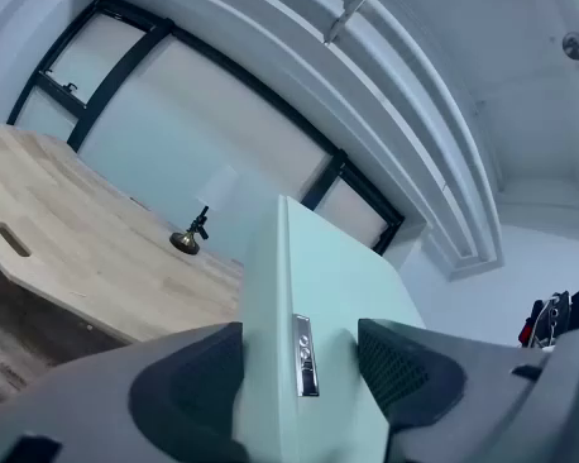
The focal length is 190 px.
Compute the depth of the spot at pixel (310, 133) in camera coordinates. (in m) From the lens, the spot at pixel (310, 133) is about 1.249 m away.
What depth would a depth sensor at the camera report for the spot at pixel (295, 171) (m)? The camera sees the spot at pixel (295, 171) at a depth of 1.314 m.
depth from camera for the spot at pixel (376, 151)
(in m) The camera is separated from the spot at pixel (376, 151) by 1.097 m.
How far is the spot at pixel (300, 61) located from the spot at pixel (310, 133) (m)? The spot at pixel (300, 61) and the spot at pixel (310, 133) are 0.478 m apart.
Depth of the spot at pixel (269, 148) minus depth of the spot at pixel (300, 61) (m)? From the camera, the spot at pixel (269, 148) is more distant than the spot at pixel (300, 61) by 0.363 m.
Let me know the depth of the spot at pixel (157, 252). (in m) Relative to the camera, the spot at pixel (157, 252) sits at a depth of 0.547 m.
How far back from the lens is the spot at pixel (238, 151) (m)? The distance from the camera to the spot at pixel (238, 151) is 1.181 m.
